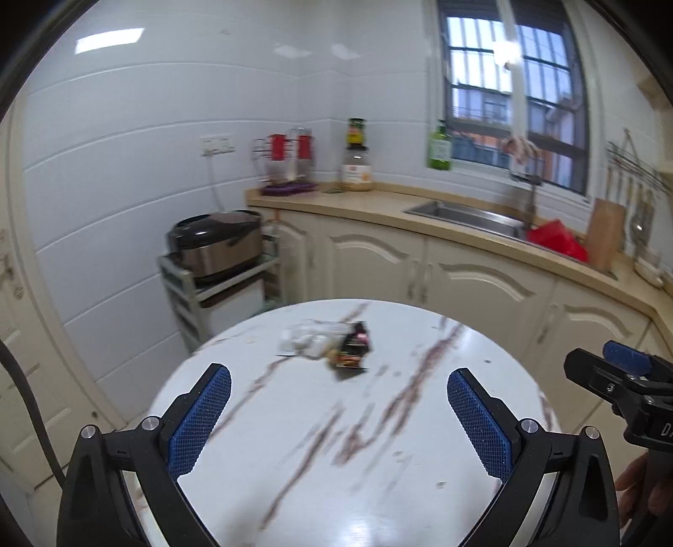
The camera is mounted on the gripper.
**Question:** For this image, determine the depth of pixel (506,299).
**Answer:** 29.4 inches.

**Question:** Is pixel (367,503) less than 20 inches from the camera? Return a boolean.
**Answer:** True

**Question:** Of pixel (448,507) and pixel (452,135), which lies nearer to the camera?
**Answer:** Pixel (448,507).

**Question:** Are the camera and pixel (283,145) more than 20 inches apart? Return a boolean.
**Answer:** True

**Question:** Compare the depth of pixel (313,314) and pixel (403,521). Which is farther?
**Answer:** Pixel (313,314).

